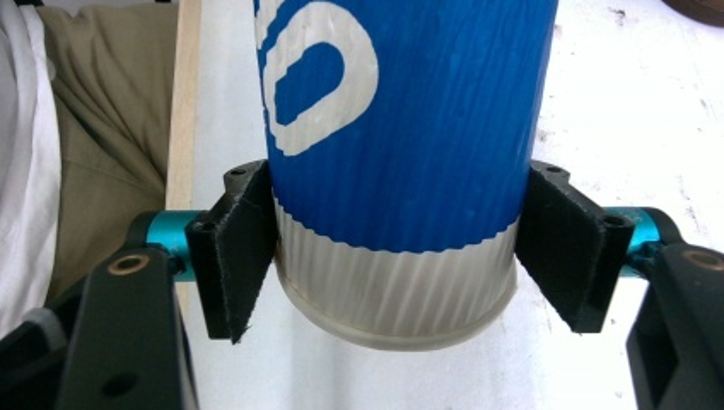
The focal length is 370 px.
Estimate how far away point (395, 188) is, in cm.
7.2
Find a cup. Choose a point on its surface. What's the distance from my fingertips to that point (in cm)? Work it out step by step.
Where the fingertips would meet: pixel (391, 226), depth ≈ 11.2 cm
Cup: pixel (402, 128), depth ≈ 6.8 cm
Ahead = object depth − fingertip depth = 6.8 − 11.2 = -4.4 cm
Right of the fingertips ≈ -0.1 cm
Down from the fingertips ≈ -2.0 cm
Total distance = √(ahead² + right² + down²) = √((-4.4)² + (-0.1)² + (-2.0)²) = 4.8 cm
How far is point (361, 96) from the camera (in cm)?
6.7
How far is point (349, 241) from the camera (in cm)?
7.9
